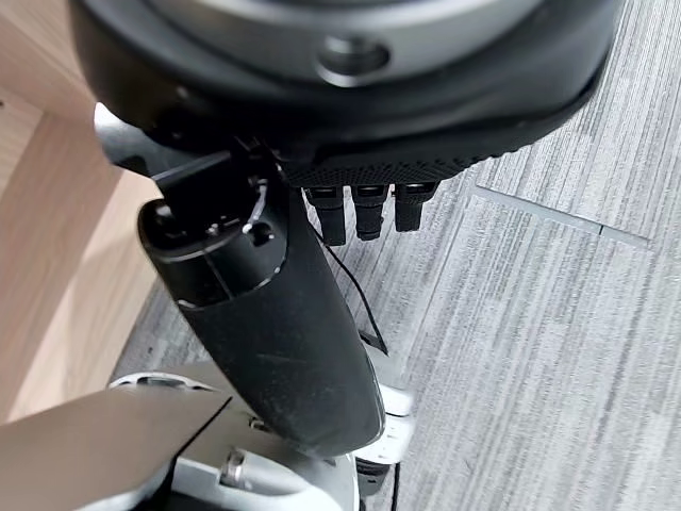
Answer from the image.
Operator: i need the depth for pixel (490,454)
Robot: About 510 millimeters.
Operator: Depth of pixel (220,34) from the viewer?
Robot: Roughly 37 millimeters from the viewpoint.
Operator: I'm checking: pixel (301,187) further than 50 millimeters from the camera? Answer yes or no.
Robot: yes
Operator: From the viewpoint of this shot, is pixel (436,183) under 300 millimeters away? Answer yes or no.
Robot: yes
